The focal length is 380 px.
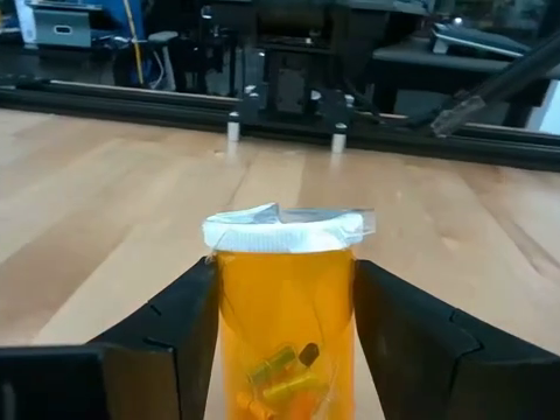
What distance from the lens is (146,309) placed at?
73 mm

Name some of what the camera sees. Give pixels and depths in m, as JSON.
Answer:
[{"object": "orange bottle", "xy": [286, 315], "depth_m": 0.094}]

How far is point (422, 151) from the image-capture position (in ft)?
1.29

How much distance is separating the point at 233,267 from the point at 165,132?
1.095ft

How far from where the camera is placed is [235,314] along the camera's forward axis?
9.7 centimetres

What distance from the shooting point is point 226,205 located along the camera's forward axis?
0.26 meters

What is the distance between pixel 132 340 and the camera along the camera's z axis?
0.06 metres

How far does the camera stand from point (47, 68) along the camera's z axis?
1.68m

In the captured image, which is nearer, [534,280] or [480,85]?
[534,280]

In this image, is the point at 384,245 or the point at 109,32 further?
the point at 109,32

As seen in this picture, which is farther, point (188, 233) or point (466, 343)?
point (188, 233)

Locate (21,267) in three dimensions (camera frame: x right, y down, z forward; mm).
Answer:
(-129, 29, 179)

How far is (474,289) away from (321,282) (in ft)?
0.47

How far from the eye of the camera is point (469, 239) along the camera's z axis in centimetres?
25.1

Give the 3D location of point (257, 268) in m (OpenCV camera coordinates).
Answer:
(-0.006, 0.015, 0.095)

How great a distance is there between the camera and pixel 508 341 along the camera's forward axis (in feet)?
0.21

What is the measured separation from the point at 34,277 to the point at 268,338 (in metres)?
0.14

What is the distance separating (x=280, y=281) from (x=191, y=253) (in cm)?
12.2
